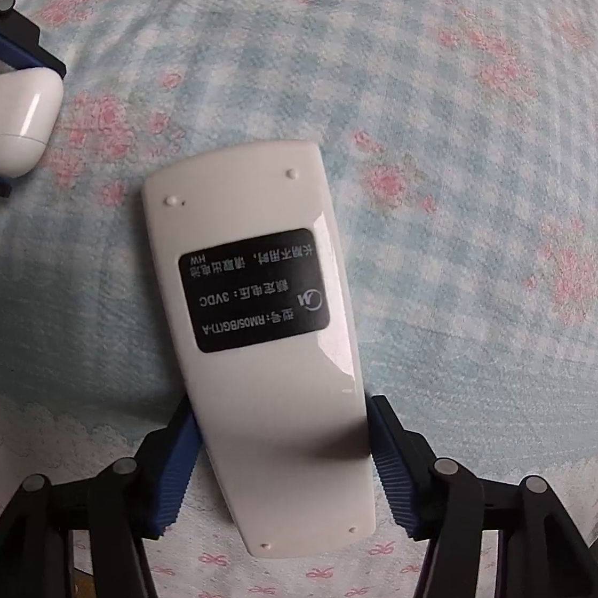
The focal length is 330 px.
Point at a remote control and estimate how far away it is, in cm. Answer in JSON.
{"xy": [261, 339], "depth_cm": 8.7}
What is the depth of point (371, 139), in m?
0.09
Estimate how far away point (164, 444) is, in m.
0.08
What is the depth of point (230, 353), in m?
0.09
